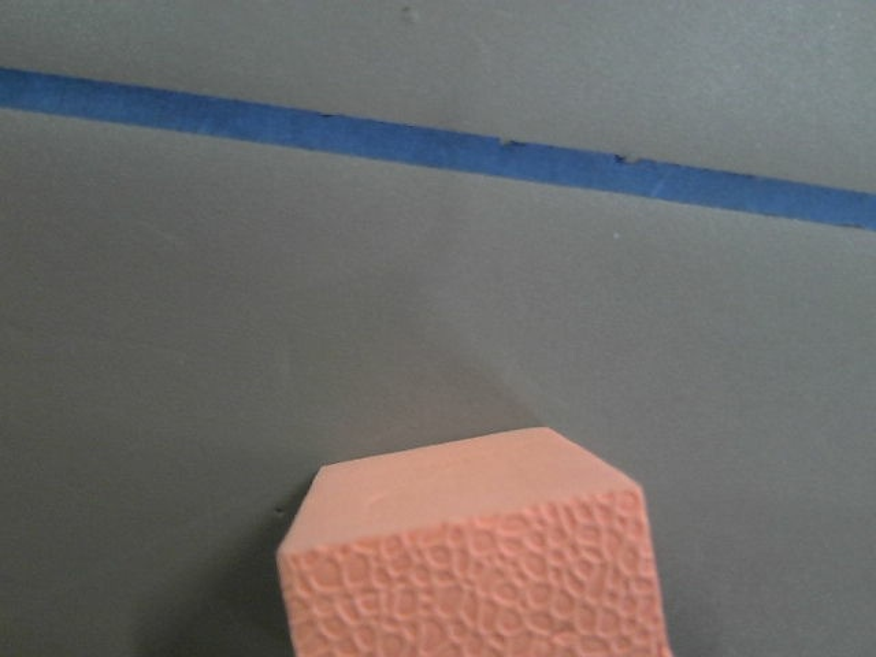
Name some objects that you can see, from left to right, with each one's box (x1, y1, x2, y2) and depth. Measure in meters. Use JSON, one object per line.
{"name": "blue tape strip", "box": [0, 68, 876, 230], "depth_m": 0.156}
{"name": "orange textured block", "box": [278, 428, 671, 657], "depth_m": 0.103}

